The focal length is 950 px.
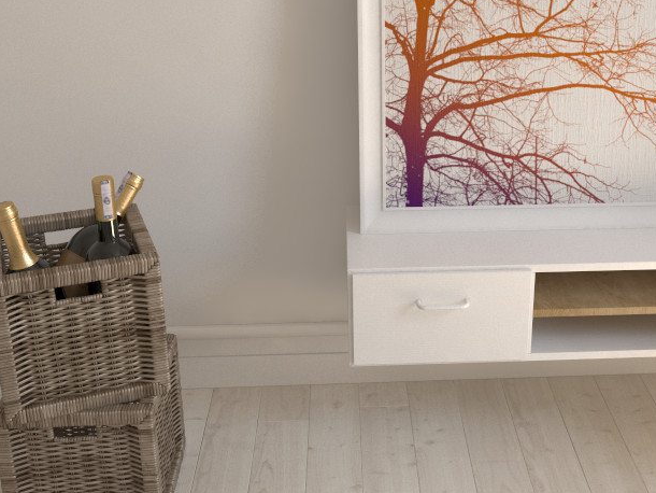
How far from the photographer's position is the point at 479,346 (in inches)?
72.8

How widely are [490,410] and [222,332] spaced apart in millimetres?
632

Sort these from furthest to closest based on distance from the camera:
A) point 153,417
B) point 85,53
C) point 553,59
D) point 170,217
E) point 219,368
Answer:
point 219,368 → point 170,217 → point 85,53 → point 553,59 → point 153,417

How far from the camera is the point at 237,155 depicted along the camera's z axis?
2.05 meters

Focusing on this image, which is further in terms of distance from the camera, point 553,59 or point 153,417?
point 553,59

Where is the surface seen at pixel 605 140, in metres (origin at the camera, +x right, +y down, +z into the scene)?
(0.57, -0.22, 1.89)

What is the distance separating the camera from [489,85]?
1.86 m

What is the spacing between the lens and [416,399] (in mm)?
2188

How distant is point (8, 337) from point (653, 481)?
1245mm

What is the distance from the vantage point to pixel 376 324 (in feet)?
6.01

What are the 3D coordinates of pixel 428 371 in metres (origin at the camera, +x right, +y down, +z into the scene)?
(0.24, 0.29, 2.25)

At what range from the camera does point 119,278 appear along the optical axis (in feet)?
5.43

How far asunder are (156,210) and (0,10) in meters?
0.51

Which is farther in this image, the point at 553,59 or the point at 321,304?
the point at 321,304

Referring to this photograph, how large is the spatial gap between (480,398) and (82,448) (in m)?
0.89

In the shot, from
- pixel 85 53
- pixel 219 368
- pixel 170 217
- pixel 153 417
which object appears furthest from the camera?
pixel 219 368

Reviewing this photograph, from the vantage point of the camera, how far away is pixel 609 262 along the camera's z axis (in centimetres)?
179

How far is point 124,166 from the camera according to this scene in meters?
2.06

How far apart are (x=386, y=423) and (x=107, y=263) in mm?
778

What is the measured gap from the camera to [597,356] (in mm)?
1869

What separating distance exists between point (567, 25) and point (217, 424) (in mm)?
1130

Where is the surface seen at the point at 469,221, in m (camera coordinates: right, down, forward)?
(0.29, -0.05, 1.94)

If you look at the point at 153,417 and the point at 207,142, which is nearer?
the point at 153,417
